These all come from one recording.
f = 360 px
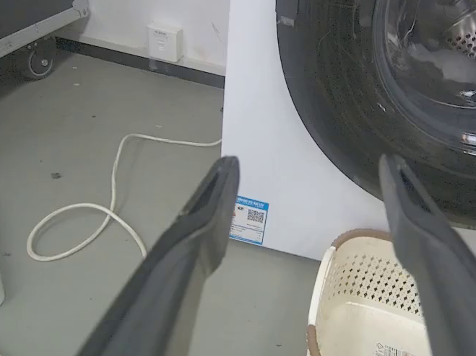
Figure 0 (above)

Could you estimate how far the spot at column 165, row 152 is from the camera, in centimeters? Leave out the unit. 87.5
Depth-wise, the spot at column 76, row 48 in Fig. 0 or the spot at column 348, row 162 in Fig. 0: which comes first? spot at column 348, row 162 in Fig. 0
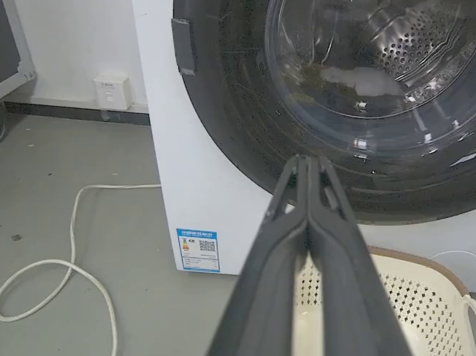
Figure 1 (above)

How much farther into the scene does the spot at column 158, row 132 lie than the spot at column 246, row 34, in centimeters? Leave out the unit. 11.9
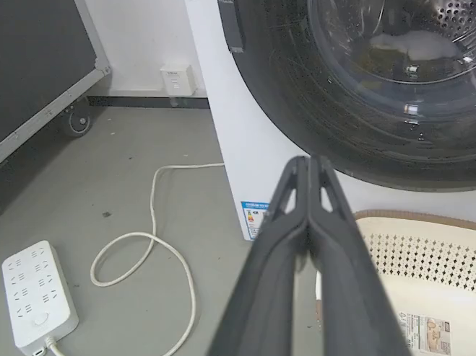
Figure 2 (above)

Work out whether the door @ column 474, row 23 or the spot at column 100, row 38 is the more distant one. spot at column 100, row 38
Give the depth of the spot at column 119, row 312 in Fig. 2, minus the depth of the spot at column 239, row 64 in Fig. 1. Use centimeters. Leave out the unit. 30.5
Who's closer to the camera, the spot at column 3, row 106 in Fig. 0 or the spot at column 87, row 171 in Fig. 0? spot at column 87, row 171 in Fig. 0
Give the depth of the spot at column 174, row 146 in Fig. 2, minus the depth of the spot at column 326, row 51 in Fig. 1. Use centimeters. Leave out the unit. 67.4
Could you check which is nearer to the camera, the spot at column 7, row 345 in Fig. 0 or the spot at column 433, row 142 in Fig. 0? spot at column 433, row 142 in Fig. 0
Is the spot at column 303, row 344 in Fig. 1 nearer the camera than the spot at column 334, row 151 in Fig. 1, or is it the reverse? spot at column 334, row 151 in Fig. 1
